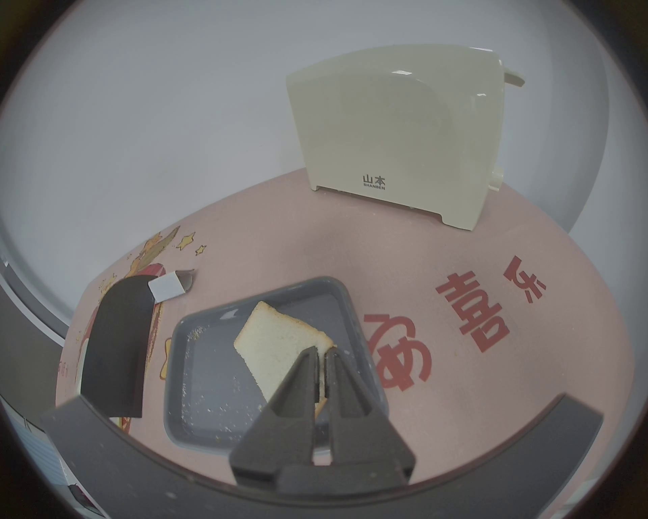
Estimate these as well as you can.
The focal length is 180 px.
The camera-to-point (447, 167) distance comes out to 11.9 cm.
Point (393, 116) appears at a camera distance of 11.5 cm.
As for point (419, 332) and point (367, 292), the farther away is point (367, 292).
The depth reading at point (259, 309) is 11.5 cm.
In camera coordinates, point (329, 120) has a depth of 15.3 cm.
